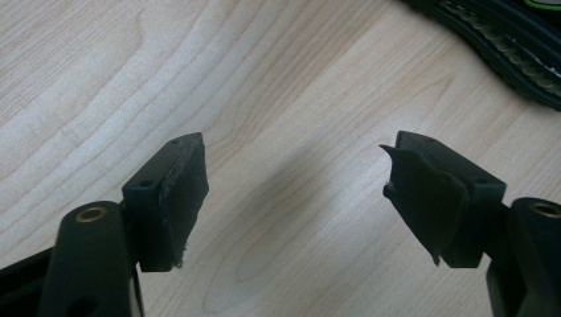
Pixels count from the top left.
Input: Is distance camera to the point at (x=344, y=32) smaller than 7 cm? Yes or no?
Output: No
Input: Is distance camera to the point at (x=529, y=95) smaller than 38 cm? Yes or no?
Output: Yes
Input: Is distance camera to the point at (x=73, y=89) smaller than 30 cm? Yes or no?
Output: Yes
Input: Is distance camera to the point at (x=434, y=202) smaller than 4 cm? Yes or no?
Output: No
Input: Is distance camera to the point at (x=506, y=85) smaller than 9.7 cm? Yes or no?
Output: No
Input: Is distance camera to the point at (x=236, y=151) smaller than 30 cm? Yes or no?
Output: Yes
